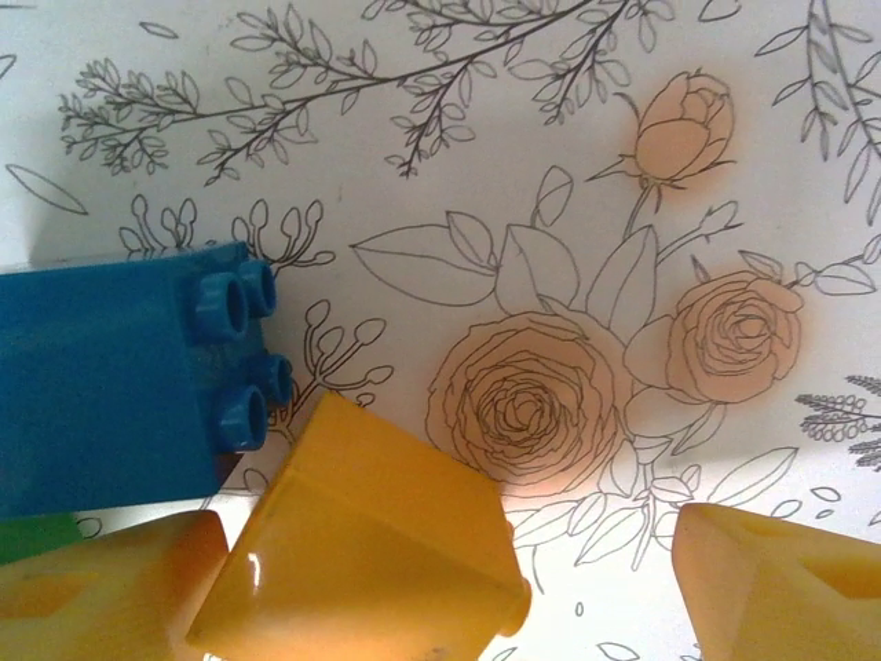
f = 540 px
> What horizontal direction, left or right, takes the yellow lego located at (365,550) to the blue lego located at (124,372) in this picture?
left
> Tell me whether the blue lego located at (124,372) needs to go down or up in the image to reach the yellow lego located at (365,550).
down
